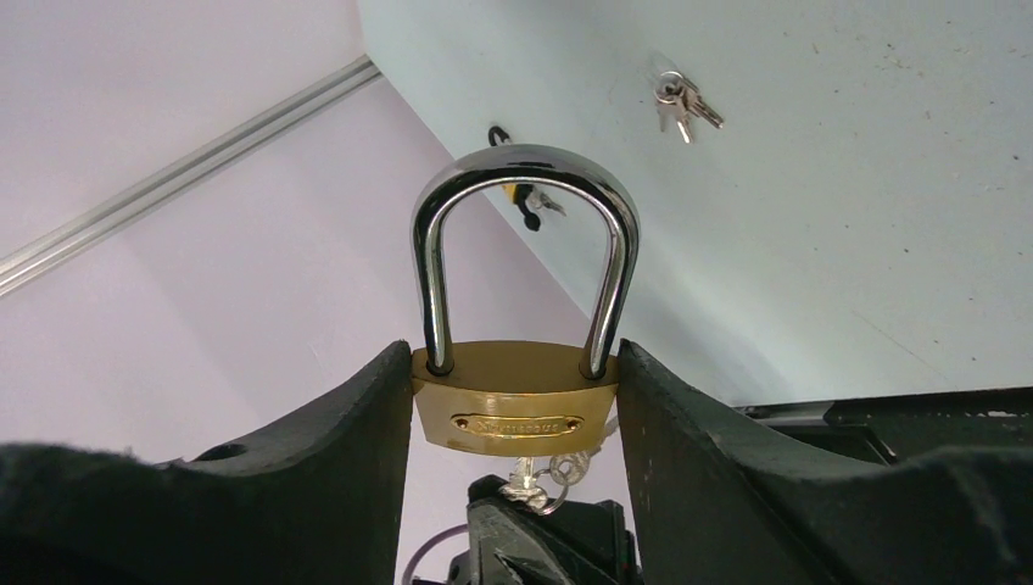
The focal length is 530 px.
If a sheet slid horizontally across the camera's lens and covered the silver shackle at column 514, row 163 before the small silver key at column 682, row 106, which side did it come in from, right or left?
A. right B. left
B
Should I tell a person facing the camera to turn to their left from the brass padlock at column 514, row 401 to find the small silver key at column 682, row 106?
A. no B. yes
B
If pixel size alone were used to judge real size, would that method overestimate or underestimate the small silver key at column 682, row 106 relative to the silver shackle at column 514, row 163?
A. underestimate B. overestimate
A
